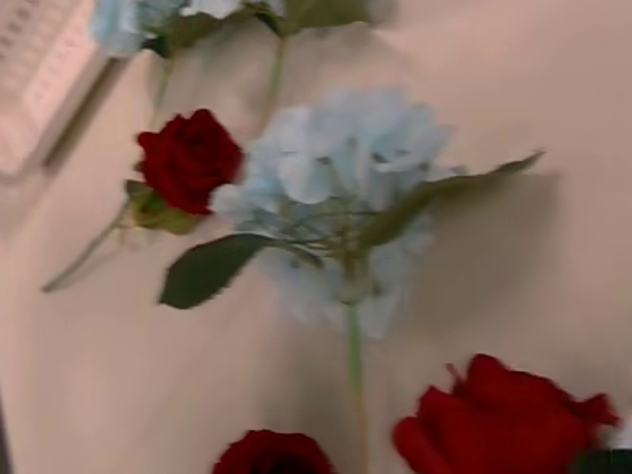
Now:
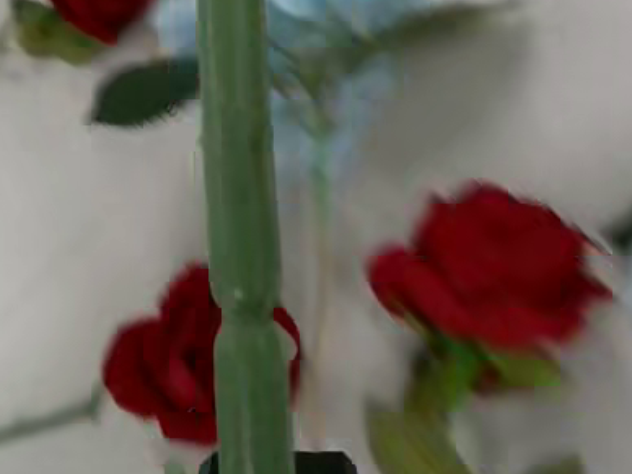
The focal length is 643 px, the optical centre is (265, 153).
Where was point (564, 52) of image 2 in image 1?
[590, 205]
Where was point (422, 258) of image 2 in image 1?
[429, 437]
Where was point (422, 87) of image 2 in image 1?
[460, 246]
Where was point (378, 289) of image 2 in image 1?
[405, 460]
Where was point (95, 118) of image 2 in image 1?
[163, 298]
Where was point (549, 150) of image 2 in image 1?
[582, 308]
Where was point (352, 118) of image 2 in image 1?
[399, 279]
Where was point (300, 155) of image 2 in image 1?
[356, 317]
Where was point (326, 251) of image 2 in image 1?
[379, 415]
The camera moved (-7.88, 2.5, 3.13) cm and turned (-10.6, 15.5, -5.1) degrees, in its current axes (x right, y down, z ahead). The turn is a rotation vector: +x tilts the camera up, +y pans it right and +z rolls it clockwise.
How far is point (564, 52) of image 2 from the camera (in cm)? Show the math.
Same point in image 1: (590, 205)
Lens distortion: small
Without the rotation = (590, 205) rotated by (10.6, -15.5, 5.1) degrees = (393, 105)
Disparity in x = 393 - 564 = -171 px
Pixels from centre = 393 - 265 = 128 px
Depth = (focal length × move right - pixels from centre × move ahead) / disparity = (643 × (-7.88) - 128 × 3.13) / (-171) = (-5066.84 - 400.64) / (-171) = -5467.48 / (-171) = 32.0 cm
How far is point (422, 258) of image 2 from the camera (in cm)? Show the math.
Same point in image 1: (429, 437)
Lens distortion: small
Without the rotation = (429, 437) rotated by (10.6, -15.5, 5.1) degrees = (229, 303)
Disparity in x = 229 - 422 = -193 px
Pixels from centre = 229 - 265 = -36 px
Depth = (focal length × move right - pixels from centre × move ahead) / disparity = (643 × (-7.88) - (-36) × 3.13) / (-193) = (-5066.84 - (-112.68)) / (-193) = -4954.16 / (-193) = 25.7 cm
